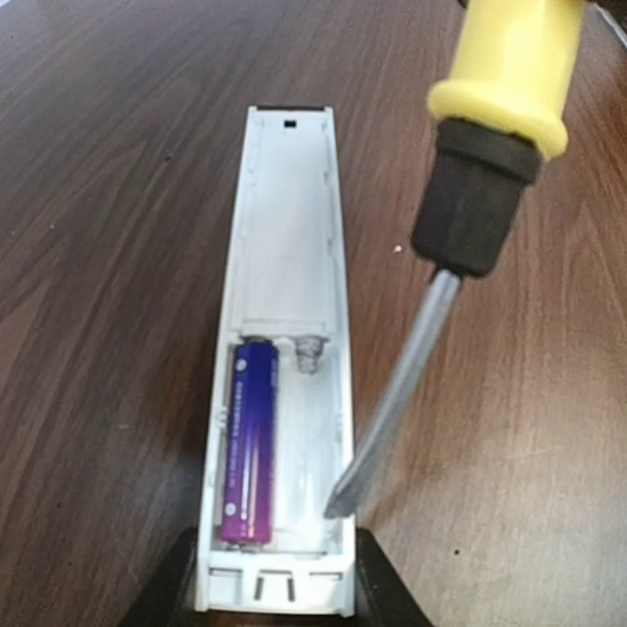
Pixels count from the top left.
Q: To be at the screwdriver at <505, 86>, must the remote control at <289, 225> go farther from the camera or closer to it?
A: closer
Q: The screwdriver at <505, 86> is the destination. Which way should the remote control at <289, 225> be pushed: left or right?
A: right
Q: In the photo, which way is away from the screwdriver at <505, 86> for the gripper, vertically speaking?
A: down
